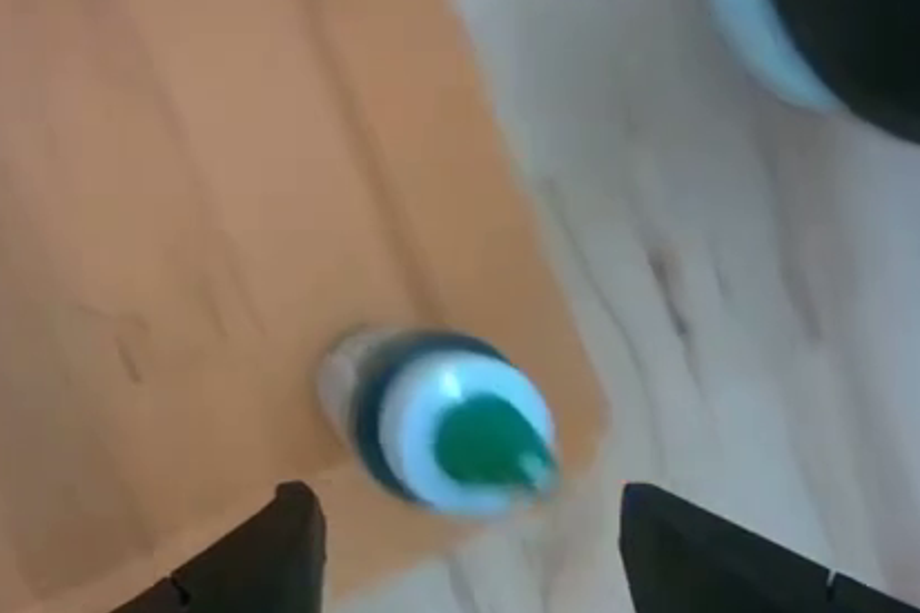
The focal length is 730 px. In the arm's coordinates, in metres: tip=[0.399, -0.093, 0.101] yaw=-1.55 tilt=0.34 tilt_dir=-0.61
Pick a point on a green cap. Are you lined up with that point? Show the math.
Green cap: at (457, 426)
Spot straight below the gripper: (462, 497)
Error right in the picture ≈ -0.001 m
Error up in the picture ≈ 0.011 m
Picture right, in the arm's axes = (cos(yaw), sin(yaw)) = (cos(-1.55), sin(-1.55)) = (0.021, -1.000)
Picture up, in the arm's axes = (-sin(yaw), cos(yaw)) = (1.000, 0.021)
Move = error right * picture right + error up * picture up = -0.001 * (0.021, -1.000) + 0.011 * (1.000, 0.021) = (0.011, 0.001) m
Goal = tip + move = (0.399, -0.093) + (0.011, 0.001) = (0.410, -0.092) m
Distance to move = sqrt(0.011^2 + 0.001^2) = 0.011 m
Lined up (within 0.02 m)? 0.011 < 0.02, so yes
